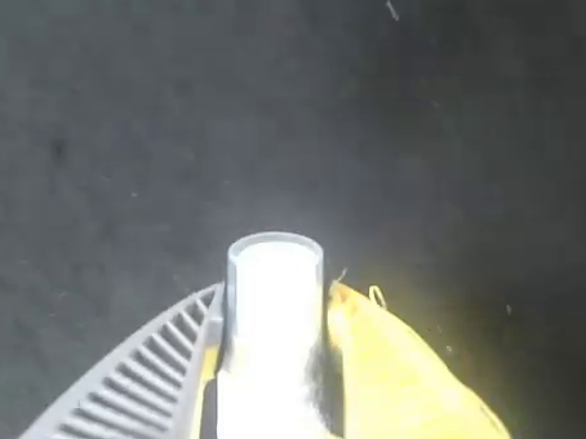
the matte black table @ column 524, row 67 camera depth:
21.6 centimeters.
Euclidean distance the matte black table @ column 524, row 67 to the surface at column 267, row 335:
15.8 centimeters.
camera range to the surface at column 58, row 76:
23.4 centimeters.
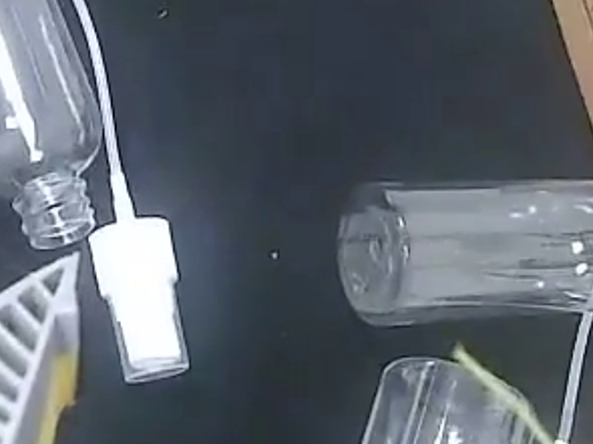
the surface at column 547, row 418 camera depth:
29.8 centimeters.
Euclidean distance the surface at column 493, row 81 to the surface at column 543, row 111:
2.3 centimeters.
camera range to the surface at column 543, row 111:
37.0 centimeters.
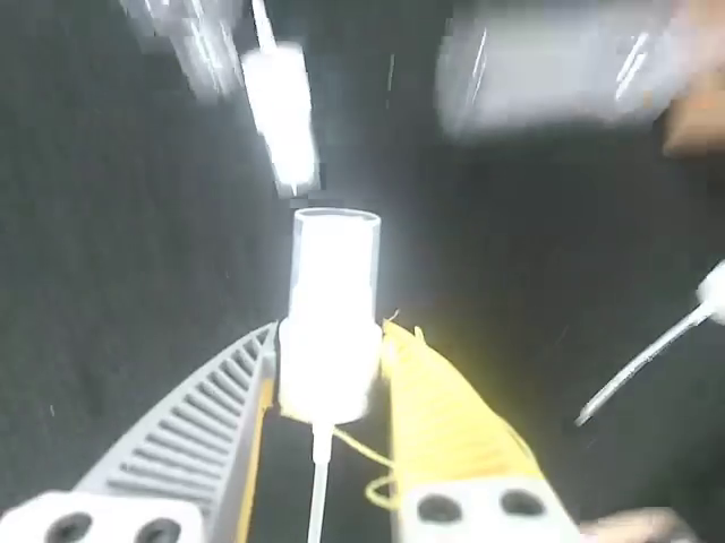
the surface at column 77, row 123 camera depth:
22.9 centimeters.
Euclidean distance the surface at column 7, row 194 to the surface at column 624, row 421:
30.7 centimeters.
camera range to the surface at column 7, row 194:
22.6 centimeters.
